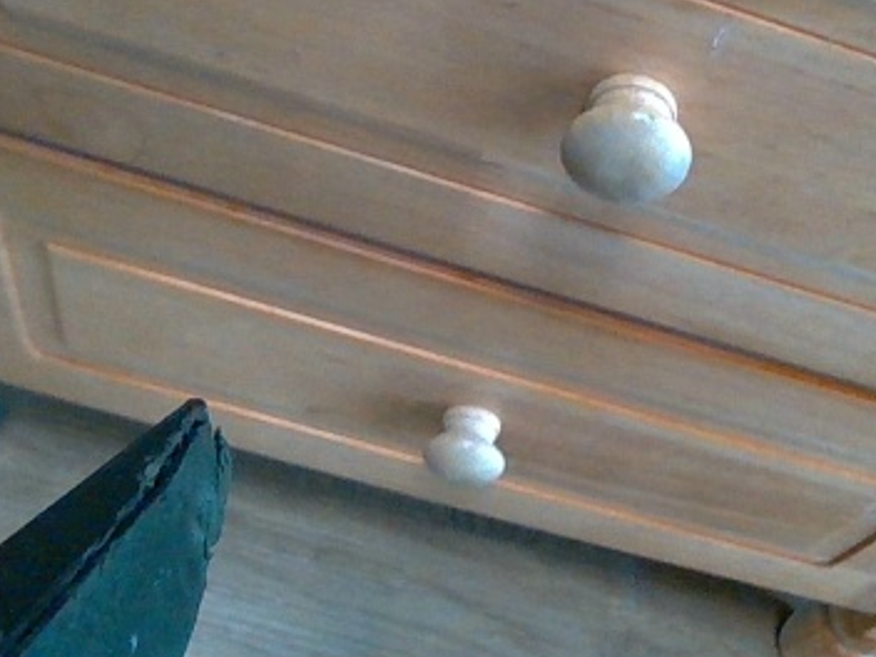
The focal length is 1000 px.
- Is the drawer at (80,279) less than 100 mm from the gripper's fingertips?
- no
- Is the knob at (628,148) less than 60 mm from the gripper's fingertips?
- no
